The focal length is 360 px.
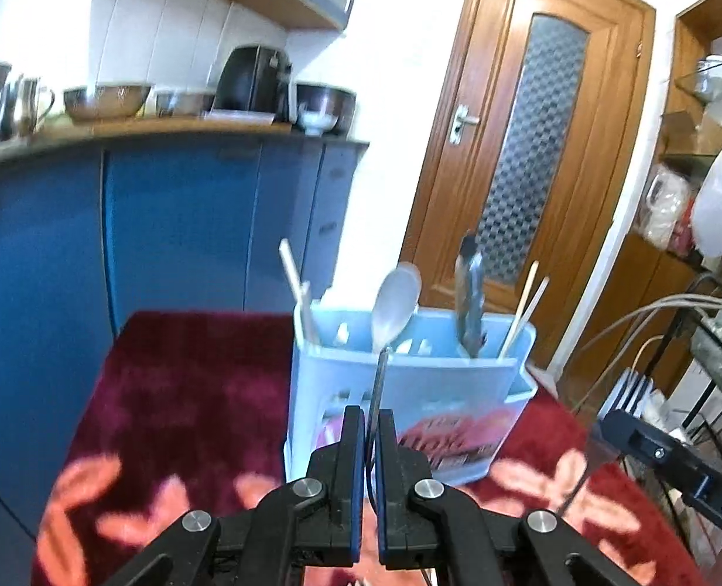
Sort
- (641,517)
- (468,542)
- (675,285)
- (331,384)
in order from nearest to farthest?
(468,542) → (331,384) → (641,517) → (675,285)

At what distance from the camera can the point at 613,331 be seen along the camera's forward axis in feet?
3.532

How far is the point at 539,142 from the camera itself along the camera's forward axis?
127.7cm

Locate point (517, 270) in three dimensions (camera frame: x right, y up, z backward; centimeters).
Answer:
(69.3, 11.2, -149.3)

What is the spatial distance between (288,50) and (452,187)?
1.043 metres

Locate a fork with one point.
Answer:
(378, 381)

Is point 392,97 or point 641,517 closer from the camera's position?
point 641,517

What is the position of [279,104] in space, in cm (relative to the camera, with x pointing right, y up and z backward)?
(-27.5, 63.3, -106.5)

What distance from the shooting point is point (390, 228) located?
161.6cm

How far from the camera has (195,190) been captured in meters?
0.665

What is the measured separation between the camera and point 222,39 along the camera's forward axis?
1071 millimetres

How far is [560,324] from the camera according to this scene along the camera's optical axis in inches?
57.95

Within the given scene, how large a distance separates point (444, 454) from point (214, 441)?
0.631ft

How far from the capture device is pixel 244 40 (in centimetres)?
117.9

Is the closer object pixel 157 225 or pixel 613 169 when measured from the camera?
pixel 157 225

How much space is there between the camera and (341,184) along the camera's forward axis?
4.799 feet

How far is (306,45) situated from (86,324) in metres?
1.556

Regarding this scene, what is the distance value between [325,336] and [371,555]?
16.0 cm
